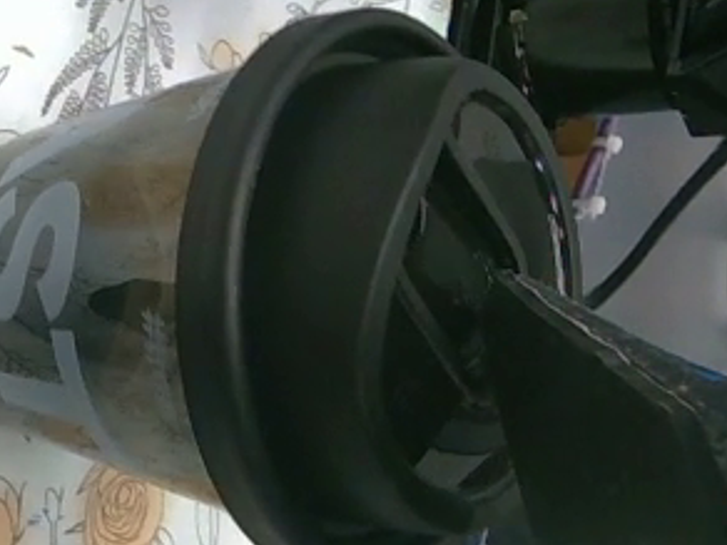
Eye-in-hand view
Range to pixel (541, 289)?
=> Depth: 5.5 inches.
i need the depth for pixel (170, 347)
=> Roughly 5.3 inches from the viewpoint.
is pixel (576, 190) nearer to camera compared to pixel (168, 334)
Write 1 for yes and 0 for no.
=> 0
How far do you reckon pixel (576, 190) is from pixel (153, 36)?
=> I'd say 11.3 inches.
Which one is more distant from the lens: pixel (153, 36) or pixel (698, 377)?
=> Looks like pixel (153, 36).
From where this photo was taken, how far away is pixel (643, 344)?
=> I'd estimate 4.7 inches.
